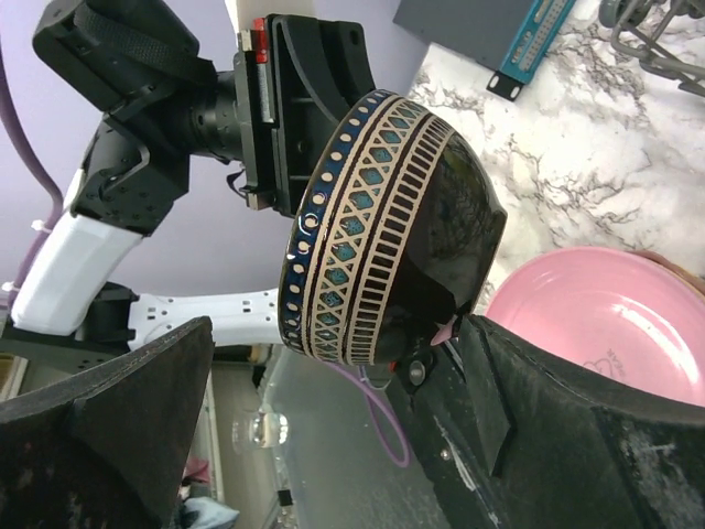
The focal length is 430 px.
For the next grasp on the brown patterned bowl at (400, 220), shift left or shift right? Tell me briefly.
Right for the brown patterned bowl at (400, 220).

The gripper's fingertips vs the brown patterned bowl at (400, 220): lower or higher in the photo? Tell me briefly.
In the photo, the gripper's fingertips appear lower than the brown patterned bowl at (400, 220).

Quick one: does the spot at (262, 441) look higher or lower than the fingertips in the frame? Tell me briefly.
In the frame, the spot at (262, 441) appears lower than the fingertips.

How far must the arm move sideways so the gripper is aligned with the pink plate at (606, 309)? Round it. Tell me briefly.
Looks like 0.18 metres to the right.

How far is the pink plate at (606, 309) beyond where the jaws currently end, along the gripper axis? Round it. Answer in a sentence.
I'd say 0.09 metres.

